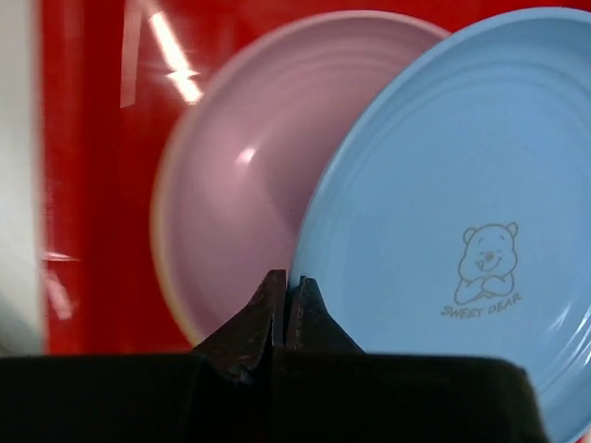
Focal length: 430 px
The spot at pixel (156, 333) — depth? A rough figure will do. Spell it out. twenty-four centimetres
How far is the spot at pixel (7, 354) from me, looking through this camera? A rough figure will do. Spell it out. twenty-three centimetres
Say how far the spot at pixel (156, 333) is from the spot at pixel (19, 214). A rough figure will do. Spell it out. nine centimetres
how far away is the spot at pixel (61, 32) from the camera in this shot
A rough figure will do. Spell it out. fourteen centimetres
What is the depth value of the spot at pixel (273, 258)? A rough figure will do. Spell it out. twenty-four centimetres
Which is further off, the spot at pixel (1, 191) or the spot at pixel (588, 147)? the spot at pixel (1, 191)
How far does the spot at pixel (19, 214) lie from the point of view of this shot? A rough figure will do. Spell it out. twenty-one centimetres
